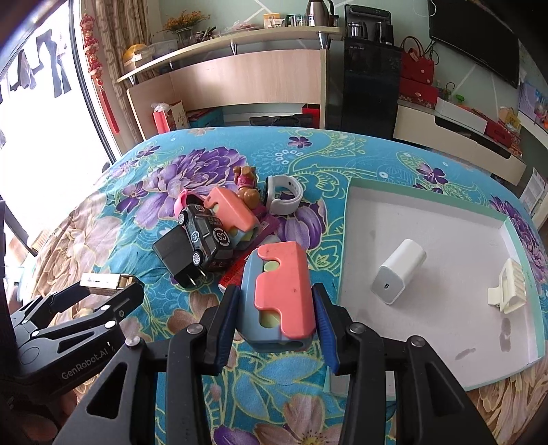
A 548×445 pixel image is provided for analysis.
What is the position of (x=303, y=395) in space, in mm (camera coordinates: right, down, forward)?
(23, 118, 121)

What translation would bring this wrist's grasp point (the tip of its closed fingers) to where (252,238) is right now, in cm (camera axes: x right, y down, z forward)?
(-2.0, -3.4, 7.0)

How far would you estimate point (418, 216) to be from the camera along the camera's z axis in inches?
8.70

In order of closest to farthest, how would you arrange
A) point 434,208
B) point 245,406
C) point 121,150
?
point 245,406
point 434,208
point 121,150

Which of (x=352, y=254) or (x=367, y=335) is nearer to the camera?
(x=367, y=335)

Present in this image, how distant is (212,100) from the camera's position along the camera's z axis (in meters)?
1.32

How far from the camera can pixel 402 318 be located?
14.8cm

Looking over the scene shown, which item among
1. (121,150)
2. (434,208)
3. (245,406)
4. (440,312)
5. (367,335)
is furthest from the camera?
(121,150)

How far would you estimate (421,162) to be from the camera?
294 millimetres

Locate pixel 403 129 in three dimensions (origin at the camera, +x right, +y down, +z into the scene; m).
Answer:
(0.786, -0.640, 0.966)

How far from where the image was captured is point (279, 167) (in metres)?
0.30

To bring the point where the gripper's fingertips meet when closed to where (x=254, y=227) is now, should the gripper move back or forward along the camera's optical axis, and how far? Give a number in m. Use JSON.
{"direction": "forward", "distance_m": 0.059}

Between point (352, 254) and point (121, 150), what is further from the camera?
point (121, 150)

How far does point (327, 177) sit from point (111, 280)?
0.29m

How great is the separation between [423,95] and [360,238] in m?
1.42

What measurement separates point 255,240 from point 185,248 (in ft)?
0.23

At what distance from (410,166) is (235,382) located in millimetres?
384

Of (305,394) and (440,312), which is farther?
(440,312)

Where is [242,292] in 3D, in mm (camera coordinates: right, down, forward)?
(-17, 31, 111)

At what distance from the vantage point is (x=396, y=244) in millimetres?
200

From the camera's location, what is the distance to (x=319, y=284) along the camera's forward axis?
111 mm

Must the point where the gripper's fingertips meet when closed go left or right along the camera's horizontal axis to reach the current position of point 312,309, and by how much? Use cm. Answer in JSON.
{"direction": "right", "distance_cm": 1.8}

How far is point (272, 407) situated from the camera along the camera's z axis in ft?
0.38

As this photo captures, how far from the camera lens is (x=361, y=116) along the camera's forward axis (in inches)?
39.42

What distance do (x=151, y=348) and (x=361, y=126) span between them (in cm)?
133.4

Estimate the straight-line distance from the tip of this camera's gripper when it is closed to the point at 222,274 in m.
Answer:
0.09

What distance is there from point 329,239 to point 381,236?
0.06 metres
